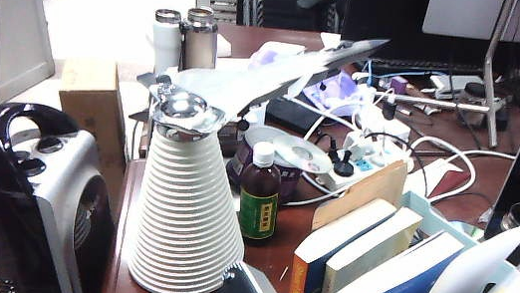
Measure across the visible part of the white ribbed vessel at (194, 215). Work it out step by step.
True span ~ 13.3 cm
Opposite edges: (141, 206), (237, 223)
Span in pixels = sqrt((237 - 141)**2 + (223 - 206)**2) = 97 px
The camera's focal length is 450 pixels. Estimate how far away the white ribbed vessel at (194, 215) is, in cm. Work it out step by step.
Distance = focal length * true span / span in pixels = 450 * 13.3 / 97 = 61.7 cm
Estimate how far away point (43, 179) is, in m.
0.551
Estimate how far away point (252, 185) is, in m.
0.683
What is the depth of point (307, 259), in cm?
43.0
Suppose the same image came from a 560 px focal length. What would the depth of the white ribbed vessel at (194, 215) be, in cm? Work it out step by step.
Distance = focal length * true span / span in pixels = 560 * 13.3 / 97 = 76.8 cm
